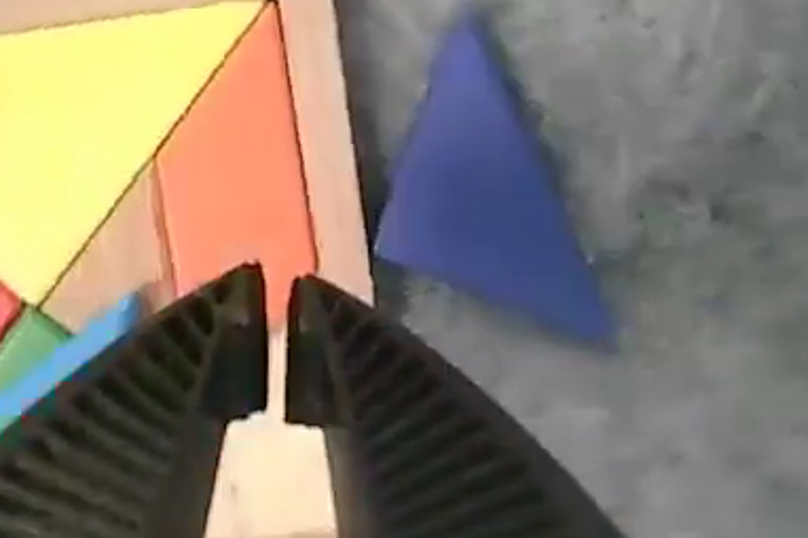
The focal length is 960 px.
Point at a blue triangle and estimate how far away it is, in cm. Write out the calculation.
Position in the image: (483, 200)
Edges: (377, 241), (556, 169)
Span in the image = √((556 - 377)² + (241 - 169)²) = 193 px
Physical span ≈ 3.4 cm
Distance from the camera = focal length × physical span / span in the image = 960 × 3.4 / 193 = 16.9 cm
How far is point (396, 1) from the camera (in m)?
0.178
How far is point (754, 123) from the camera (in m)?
0.178
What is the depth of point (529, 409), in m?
0.183
